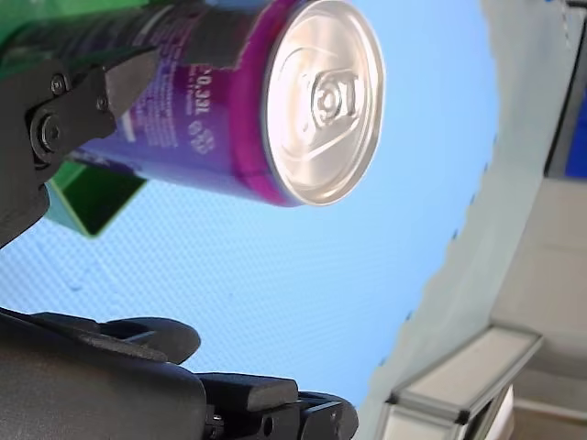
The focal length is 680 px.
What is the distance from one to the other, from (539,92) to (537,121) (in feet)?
0.221

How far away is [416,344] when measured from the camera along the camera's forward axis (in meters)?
1.074

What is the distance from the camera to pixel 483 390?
3.567 ft

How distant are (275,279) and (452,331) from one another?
92.0cm

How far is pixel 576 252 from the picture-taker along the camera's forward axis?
130.1 cm

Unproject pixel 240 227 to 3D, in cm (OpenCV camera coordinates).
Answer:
(-1.0, 1.9, 34.0)

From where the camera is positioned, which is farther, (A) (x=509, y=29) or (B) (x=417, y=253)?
(A) (x=509, y=29)

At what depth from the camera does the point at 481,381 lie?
111.7 centimetres

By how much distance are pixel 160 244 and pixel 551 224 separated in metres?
1.284

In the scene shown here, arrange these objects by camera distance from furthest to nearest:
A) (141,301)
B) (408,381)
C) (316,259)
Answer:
(408,381)
(316,259)
(141,301)

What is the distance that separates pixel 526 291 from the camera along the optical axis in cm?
132.8

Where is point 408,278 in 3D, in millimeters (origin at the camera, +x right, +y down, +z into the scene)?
(110, 65, 485)

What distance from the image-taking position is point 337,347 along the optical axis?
0.426m

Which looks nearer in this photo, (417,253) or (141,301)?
(141,301)

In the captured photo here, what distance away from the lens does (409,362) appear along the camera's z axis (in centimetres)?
107.2

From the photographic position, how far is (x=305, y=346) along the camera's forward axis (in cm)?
39.8

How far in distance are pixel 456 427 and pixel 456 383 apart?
126mm

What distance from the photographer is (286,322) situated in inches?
14.98

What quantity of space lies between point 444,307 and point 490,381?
0.591 feet

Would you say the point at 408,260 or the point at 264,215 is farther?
the point at 408,260

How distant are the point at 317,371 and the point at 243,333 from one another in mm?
86

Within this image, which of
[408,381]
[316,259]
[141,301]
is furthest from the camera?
[408,381]

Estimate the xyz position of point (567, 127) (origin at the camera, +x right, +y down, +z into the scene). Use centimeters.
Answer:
(75.0, -15.8, 145.3)
